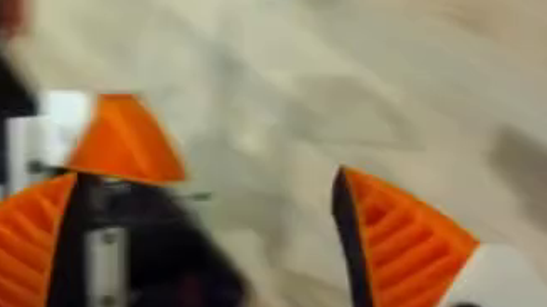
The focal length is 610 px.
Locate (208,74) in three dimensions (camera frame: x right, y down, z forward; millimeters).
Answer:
(-53, -64, 499)

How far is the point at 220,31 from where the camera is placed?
482 mm

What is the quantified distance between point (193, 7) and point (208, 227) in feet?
0.607

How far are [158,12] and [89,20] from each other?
0.141 metres

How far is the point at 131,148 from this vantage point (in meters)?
0.269

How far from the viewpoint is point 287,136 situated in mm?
437

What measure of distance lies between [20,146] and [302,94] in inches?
7.51

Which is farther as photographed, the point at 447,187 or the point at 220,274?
the point at 220,274

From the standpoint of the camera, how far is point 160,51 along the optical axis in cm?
55.0

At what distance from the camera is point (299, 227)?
1.436ft

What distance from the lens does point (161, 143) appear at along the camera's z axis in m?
0.274

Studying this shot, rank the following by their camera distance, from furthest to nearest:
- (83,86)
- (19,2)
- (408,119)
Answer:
(19,2) > (83,86) > (408,119)

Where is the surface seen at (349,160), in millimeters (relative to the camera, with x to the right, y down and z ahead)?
(47, 4, 397)

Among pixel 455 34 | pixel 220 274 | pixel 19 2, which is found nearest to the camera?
pixel 455 34

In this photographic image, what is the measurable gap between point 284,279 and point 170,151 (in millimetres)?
211

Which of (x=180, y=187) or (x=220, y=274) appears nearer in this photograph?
(x=220, y=274)

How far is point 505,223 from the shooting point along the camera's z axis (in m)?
0.328

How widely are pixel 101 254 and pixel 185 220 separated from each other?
17.6cm

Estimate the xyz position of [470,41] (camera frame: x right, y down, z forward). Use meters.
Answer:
(0.099, -0.057, 0.330)

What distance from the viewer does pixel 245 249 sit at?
1.593 ft

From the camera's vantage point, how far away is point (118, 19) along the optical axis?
0.600 meters

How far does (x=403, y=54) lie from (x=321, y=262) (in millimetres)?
152
